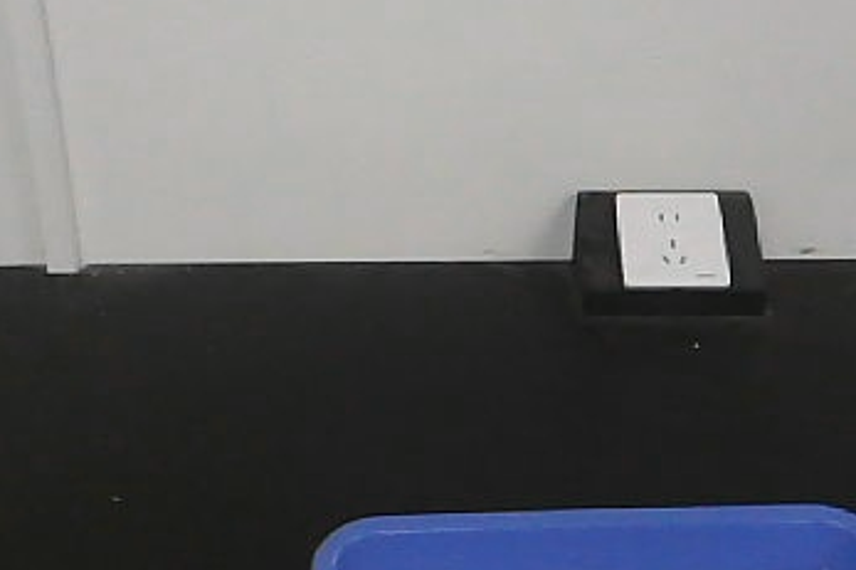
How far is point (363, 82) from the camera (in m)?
0.984
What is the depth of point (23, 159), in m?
1.009
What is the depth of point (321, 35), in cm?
96.6
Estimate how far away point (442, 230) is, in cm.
104.4
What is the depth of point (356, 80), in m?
0.982
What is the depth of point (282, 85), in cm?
98.4
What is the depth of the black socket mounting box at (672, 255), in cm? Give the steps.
True span ≈ 11.0 cm
Opposite edges: (672, 191), (672, 319)
Apparent span = 319 − 191 = 128 px
Focal length ≈ 1210 px
Depth = focal length × true span / apparent span = 1210 × 11.0 / 128 = 104.0 cm
